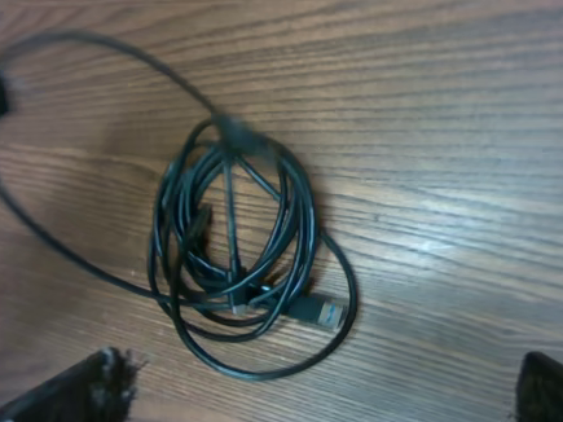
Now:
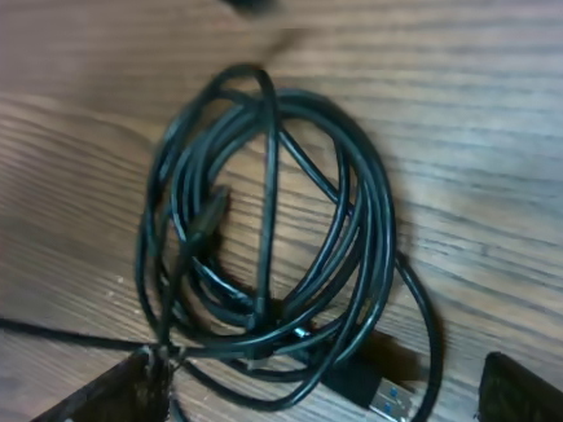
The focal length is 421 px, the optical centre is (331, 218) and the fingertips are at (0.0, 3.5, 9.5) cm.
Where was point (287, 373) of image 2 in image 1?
[256, 318]
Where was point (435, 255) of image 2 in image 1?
[346, 225]
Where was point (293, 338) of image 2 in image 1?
[260, 292]
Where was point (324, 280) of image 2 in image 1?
[275, 248]
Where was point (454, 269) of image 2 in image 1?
[359, 232]
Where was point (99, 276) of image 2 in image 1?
[117, 273]
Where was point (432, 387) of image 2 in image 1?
[352, 310]
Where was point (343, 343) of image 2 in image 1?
[290, 285]
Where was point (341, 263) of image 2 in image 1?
[286, 236]
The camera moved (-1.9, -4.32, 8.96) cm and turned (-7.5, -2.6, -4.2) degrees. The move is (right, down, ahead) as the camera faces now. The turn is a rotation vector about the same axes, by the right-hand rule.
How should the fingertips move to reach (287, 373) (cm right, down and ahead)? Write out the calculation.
Match in image 1: (256, 318)
Lens distortion: small
Corrected for the turn = (256, 318) rotated by (7.5, 2.6, 4.2) degrees = (272, 256)
Shift in y = 256 − 373 = -117 px
Pixels from centre = 256 − 218 = 38 px
Depth = (focal length × move down − pixels from centre × move ahead) ÷ shift = (421 × (-4.32) − 38 × 8.96) ÷ (-117) = (-1818.72 − 340.48) ÷ (-117) = -2159.2 ÷ (-117) = 18.5 cm
Right of the camera = (x − centre x) × depth ÷ focal length = (287 − 331) × 18.5 ÷ 421 = -1.9 cm
Down from the camera = (y − centre y) × depth ÷ focal length = (373 − 218) × 18.5 ÷ 421 = 6.8 cm
From the fingertips = (right, down, depth) − fingertips = (-1.9, 6.8, 18.5) − (0.0, 3.5, 9.5) = (-1.9, 3.3, 9.0) cm
Would closing now pinch that exact spot? no
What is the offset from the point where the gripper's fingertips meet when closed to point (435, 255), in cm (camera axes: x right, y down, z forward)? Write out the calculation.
Match in image 1: (346, 225)
Lens distortion: small
Corrected for the turn = (346, 225) rotated by (7.5, 2.6, 4.2) degrees = (367, 171)
Shift in y = 171 − 255 = -84 px
Pixels from centre = 171 − 218 = -47 px
Depth = (focal length × move down − pixels from centre × move ahead) ÷ shift = (421 × (-4.32) − (-47) × 8.96) ÷ (-84) = (-1818.72 − (-421.12)) ÷ (-84) = -1397.6 ÷ (-84) = 16.6 cm
Right of the camera = (x − centre x) × depth ÷ focal length = (435 − 331) × 16.6 ÷ 421 = 4.1 cm
Down from the camera = (y − centre y) × depth ÷ focal length = (255 − 218) × 16.6 ÷ 421 = 1.5 cm
From the fingertips = (right, down, depth) − fingertips = (4.1, 1.5, 16.6) − (0.0, 3.5, 9.5) = (4.1, -2.0, 7.1) cm
Would closing now pinch that exact spot? no
